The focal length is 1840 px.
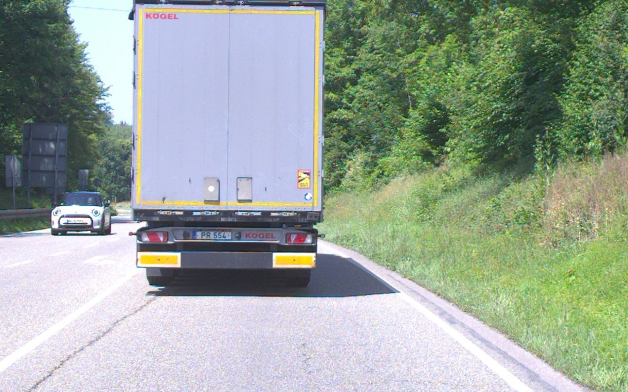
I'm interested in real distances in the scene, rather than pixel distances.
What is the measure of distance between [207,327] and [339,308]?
339 cm

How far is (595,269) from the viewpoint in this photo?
24.9m

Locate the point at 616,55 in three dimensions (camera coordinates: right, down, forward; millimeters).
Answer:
(6146, -2825, 37320)

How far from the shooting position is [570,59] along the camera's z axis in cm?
4621

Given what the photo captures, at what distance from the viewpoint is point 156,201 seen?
23.6 metres

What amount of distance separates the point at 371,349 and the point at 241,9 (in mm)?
7675

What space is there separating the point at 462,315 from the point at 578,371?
6627mm

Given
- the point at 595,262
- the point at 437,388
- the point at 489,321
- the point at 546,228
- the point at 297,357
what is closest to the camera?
the point at 437,388

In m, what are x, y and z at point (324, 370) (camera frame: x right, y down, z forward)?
(0.09, 1.41, 14.94)

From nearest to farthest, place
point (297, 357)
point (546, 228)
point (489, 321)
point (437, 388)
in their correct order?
point (437, 388) < point (297, 357) < point (489, 321) < point (546, 228)

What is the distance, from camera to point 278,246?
2551 centimetres

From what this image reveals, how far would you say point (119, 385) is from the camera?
13763mm

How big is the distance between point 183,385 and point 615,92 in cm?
2581

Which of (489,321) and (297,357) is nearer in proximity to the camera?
(297,357)

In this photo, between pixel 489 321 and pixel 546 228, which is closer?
pixel 489 321

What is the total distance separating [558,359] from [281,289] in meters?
10.6

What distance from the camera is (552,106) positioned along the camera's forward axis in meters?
45.3

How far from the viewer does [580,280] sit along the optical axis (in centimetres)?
2445

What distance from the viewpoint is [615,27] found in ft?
122

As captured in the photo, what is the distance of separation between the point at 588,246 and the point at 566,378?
515 inches

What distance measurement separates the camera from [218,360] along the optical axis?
51.2 ft

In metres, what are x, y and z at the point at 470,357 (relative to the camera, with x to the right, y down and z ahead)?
(1.39, 1.42, 16.28)

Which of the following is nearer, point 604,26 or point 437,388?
point 437,388
